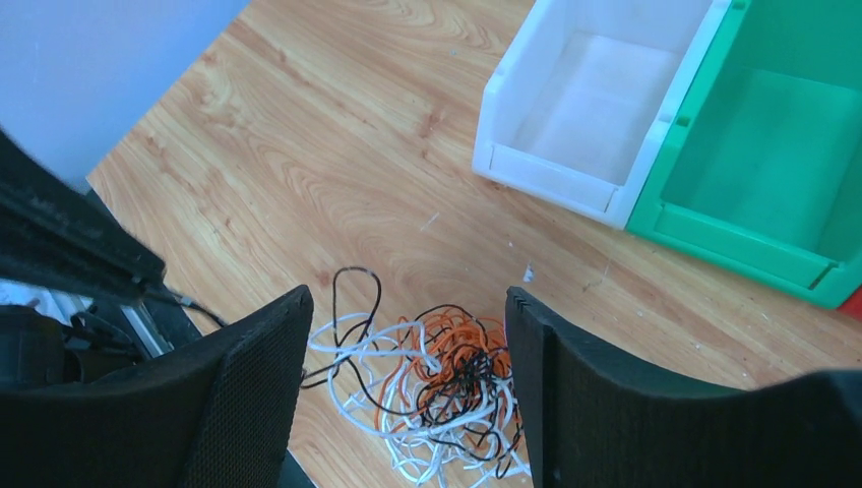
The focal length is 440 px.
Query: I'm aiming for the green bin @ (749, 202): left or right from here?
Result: right
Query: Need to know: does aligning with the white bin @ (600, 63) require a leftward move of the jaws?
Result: No
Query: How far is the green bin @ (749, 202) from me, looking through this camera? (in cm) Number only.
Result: 30
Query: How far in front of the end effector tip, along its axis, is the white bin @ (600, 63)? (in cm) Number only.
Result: 28
